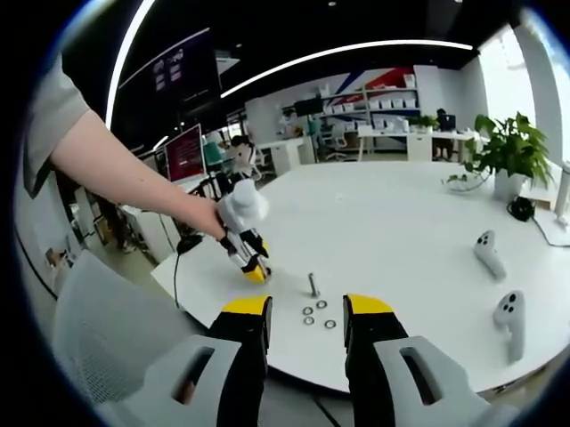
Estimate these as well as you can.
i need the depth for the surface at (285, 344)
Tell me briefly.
The z-distance from the camera to the surface at (285, 344) is 24.8 centimeters.

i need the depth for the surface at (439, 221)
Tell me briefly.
The z-distance from the camera to the surface at (439, 221) is 43.2 centimeters.

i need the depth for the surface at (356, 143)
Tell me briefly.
The z-distance from the camera to the surface at (356, 143) is 472.3 centimeters.

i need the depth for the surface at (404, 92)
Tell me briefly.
The z-distance from the camera to the surface at (404, 92) is 366.7 centimeters.

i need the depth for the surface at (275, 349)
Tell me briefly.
The z-distance from the camera to the surface at (275, 349) is 24.3 centimeters.

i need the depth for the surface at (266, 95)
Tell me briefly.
The z-distance from the camera to the surface at (266, 95) is 547.2 centimeters.

